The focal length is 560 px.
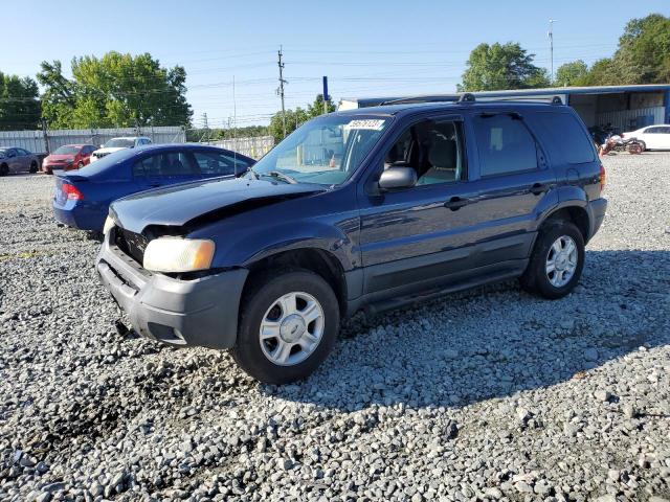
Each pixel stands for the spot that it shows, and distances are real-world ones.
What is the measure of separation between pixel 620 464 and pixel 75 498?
2795mm

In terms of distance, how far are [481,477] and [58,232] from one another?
9.27 metres

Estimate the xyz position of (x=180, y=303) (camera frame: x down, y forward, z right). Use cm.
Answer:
(32, 337, -94)

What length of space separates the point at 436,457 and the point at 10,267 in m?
6.52

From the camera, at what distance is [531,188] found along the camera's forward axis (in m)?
5.16

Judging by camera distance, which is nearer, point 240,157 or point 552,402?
point 552,402

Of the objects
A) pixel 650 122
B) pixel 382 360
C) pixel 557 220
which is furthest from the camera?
pixel 650 122

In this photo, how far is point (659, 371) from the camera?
12.8ft

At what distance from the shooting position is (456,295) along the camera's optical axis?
5590mm

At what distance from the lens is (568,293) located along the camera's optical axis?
18.5 feet

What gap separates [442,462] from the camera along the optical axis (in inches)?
117

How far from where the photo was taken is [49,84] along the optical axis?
77625 millimetres

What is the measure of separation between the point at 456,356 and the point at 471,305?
1199 mm

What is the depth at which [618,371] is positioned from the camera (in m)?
3.97

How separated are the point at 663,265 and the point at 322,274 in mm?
4866

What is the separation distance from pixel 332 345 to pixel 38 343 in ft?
8.45

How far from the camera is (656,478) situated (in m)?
2.79

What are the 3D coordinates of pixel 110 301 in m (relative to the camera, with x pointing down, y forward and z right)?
(0.52, 5.72, -2.31)

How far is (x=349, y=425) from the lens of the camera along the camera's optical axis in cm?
337

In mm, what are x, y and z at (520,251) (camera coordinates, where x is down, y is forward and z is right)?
(5, 5188, 1733)

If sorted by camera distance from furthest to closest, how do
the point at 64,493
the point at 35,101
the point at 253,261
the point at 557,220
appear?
the point at 35,101 → the point at 557,220 → the point at 253,261 → the point at 64,493

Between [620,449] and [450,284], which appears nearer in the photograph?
[620,449]

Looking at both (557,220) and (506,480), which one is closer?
(506,480)
